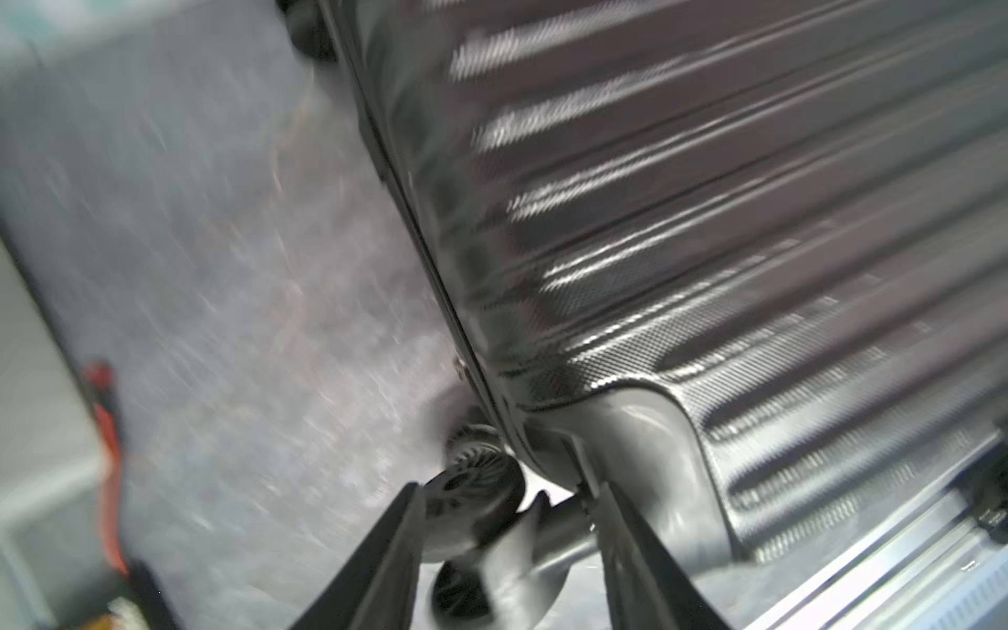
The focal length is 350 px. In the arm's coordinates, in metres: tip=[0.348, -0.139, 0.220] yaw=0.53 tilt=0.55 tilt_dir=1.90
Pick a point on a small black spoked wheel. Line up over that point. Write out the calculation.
Small black spoked wheel: pixel (474, 523)
Going straight down, the gripper lands at: (477, 387)
Error right in the image ≈ -0.008 m
Error up in the image ≈ -0.012 m
Image right, in the arm's axes = (cos(yaw), sin(yaw)) = (cos(0.53), sin(0.53)) = (0.863, 0.506)
Image up, in the arm's axes = (-sin(yaw), cos(yaw)) = (-0.506, 0.863)
Move = error right × image right + error up × image up = -0.008 × (0.863, 0.506) + (-0.012) × (-0.506, 0.863) = (-0.001, -0.014) m
New position = tip + move = (0.348, -0.139) + (-0.001, -0.014) = (0.347, -0.153) m
Distance to move = √((-0.001)² + (-0.014)²) = 0.014 m
Lined up before the move (within 0.02 m)? 0.014 < 0.02, so yes
